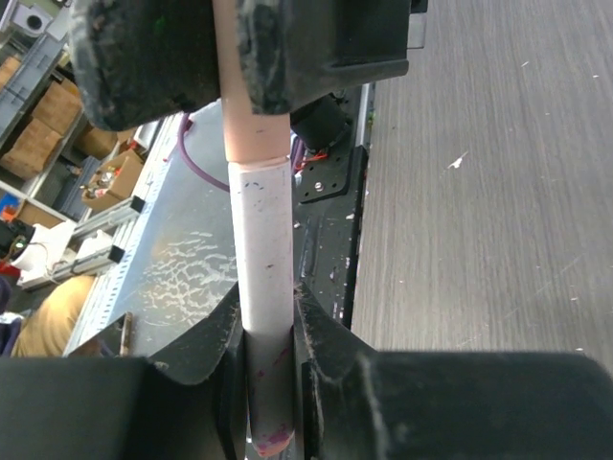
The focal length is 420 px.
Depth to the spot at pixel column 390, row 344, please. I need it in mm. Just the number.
354
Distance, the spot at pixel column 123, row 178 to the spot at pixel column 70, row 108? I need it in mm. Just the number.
1347
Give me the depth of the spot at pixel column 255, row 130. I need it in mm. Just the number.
83
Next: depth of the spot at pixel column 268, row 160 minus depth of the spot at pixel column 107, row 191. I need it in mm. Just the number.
-2693
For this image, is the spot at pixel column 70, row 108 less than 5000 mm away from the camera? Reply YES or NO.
YES
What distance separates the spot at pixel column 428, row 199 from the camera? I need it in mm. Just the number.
407
